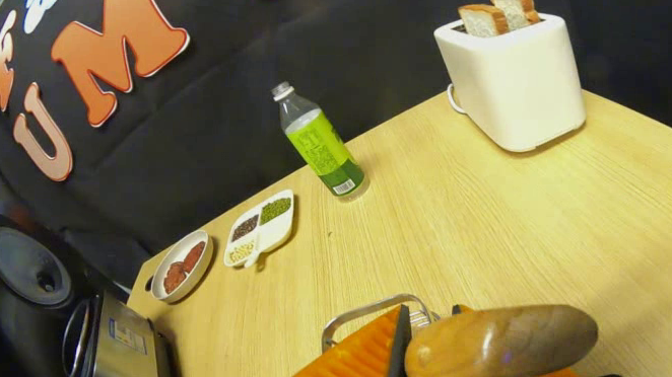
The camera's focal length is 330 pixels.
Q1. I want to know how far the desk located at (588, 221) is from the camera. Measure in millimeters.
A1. 223 millimetres

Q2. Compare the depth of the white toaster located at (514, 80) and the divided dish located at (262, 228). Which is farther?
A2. the divided dish

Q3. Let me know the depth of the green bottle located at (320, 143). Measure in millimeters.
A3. 435 millimetres

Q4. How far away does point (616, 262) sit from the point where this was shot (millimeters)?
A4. 177 millimetres

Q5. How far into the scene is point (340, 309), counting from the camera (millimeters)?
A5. 332 millimetres

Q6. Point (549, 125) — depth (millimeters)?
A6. 295 millimetres

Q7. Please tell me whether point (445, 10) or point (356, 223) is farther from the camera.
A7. point (445, 10)

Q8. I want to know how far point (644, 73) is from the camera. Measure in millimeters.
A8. 398 millimetres

